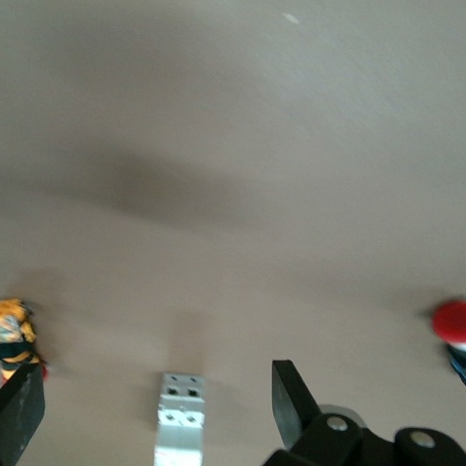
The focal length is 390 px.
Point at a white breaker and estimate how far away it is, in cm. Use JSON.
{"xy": [182, 405], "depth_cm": 31.8}
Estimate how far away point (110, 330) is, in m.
0.336
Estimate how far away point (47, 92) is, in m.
0.257
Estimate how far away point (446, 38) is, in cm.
22.8
